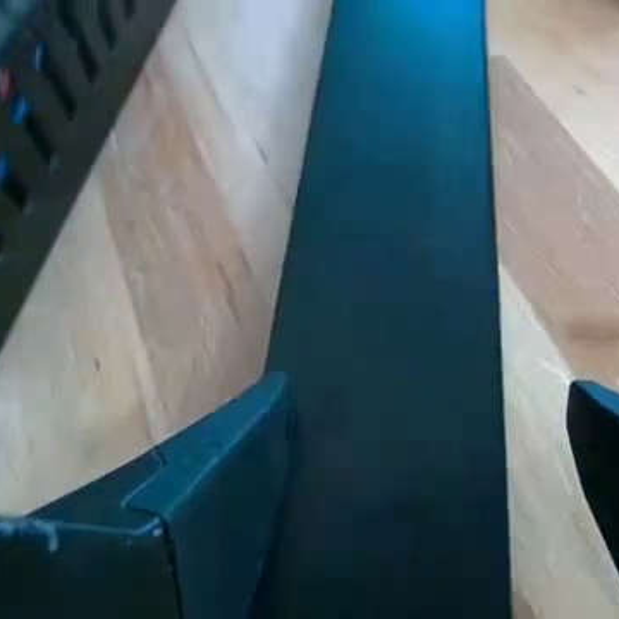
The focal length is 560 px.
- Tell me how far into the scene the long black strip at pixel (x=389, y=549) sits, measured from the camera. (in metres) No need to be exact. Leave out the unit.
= 0.10
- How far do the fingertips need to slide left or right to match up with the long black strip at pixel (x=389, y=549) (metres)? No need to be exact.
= 0.01 left
